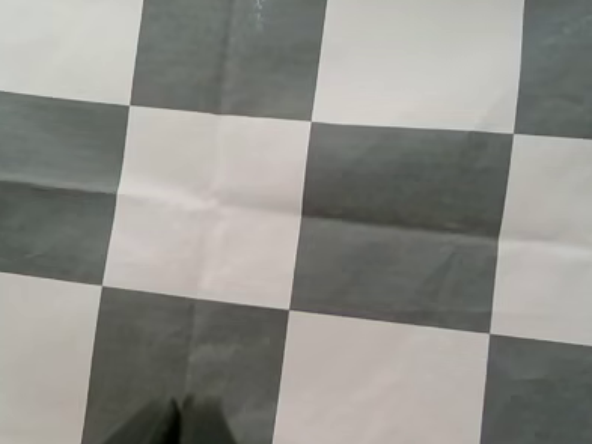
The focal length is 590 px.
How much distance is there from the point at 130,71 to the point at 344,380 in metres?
0.306

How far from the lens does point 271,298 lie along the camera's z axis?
0.464 m

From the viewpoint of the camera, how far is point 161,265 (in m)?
0.467

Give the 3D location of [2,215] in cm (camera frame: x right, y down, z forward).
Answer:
(-24.3, -0.5, 46.5)

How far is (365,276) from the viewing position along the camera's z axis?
1.524 feet

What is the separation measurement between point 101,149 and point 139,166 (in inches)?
1.37

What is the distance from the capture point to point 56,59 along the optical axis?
1.586ft

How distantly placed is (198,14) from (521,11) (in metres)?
0.258

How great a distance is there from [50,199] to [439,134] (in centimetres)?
31.7

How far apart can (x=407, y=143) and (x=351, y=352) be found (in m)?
0.170

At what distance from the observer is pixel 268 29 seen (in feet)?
1.606

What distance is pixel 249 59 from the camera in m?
0.486

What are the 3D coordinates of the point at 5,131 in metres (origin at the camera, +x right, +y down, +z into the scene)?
(-0.243, -0.076, 0.474)

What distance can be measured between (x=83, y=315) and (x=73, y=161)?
0.127m

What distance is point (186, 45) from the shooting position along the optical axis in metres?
0.486

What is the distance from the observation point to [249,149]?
47.7 cm

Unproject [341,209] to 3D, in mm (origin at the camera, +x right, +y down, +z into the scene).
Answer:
(35, -9, 471)

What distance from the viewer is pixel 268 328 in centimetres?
46.2
